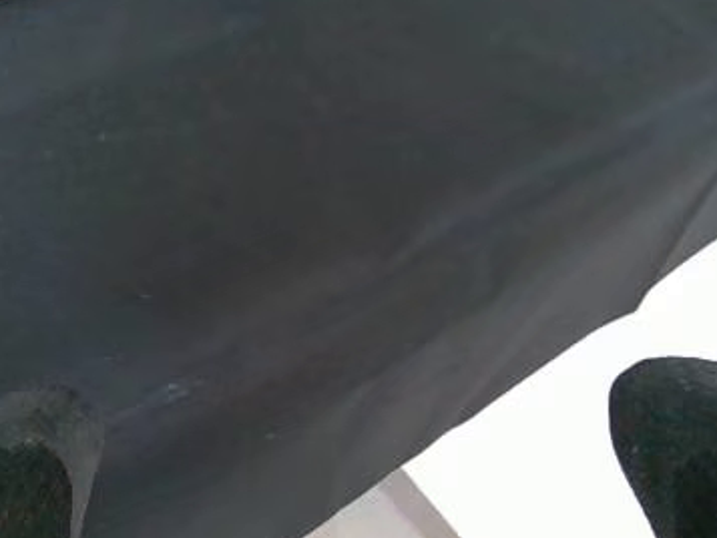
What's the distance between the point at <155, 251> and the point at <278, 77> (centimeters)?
They're about 6.9 cm apart.

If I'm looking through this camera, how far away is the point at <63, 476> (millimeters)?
Around 82 mm.

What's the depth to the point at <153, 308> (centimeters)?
Looks like 18.9 cm.

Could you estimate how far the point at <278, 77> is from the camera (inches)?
Approximately 9.3 in.

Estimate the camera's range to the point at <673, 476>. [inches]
Estimated at 3.4 in.

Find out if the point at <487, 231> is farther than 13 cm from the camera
yep

